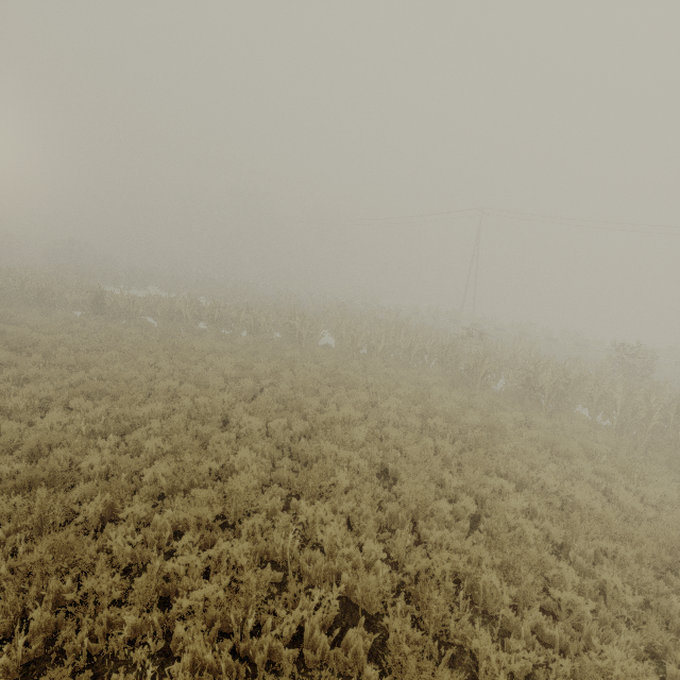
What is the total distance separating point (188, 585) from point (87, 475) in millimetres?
3310

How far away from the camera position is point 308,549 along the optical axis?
5.08m

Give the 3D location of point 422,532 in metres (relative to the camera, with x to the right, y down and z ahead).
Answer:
(1.45, 3.39, 5.98)

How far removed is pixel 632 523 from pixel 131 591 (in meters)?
8.93

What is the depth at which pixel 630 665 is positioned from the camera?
3979 mm

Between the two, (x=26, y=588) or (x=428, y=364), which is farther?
(x=428, y=364)

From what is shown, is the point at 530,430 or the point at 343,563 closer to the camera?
the point at 343,563

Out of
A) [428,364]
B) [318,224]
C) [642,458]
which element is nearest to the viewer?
[642,458]

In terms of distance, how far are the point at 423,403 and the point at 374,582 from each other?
24.2ft

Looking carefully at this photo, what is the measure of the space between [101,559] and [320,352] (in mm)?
12292

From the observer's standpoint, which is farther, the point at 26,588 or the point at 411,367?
the point at 411,367

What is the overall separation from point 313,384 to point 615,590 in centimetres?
870

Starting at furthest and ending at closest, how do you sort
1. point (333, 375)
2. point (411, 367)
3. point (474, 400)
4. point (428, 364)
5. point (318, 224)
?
point (318, 224)
point (428, 364)
point (411, 367)
point (333, 375)
point (474, 400)

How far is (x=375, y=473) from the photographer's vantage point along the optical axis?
7.55m

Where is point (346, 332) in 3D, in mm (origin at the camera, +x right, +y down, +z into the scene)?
(365, -421, 17969)

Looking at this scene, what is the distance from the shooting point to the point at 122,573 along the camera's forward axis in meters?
4.71

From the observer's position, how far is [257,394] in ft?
37.3

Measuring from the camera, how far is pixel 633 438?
36.0 ft

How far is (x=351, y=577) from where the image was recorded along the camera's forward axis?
183 inches

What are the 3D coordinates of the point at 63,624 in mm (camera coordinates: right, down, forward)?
(-3185, 3270, 3912)

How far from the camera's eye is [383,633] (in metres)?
4.37
